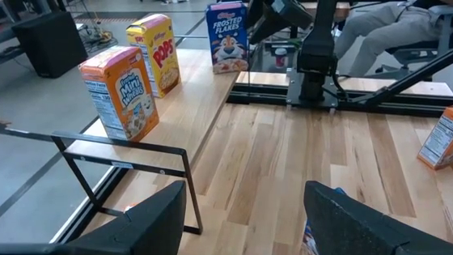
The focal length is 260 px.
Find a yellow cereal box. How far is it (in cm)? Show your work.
Pixel: (150, 31)
Edges: (144, 18), (175, 85)
Size in the image = sqrt((175 - 144)**2 + (85 - 18)**2) = 74 px
True size ~ 12.9 cm
Distance from the camera = focal length * true size / size in the image = 260 * 12.9 / 74 = 45.3 cm
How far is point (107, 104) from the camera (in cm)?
33.3
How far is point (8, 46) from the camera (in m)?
3.01
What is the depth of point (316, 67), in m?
0.61
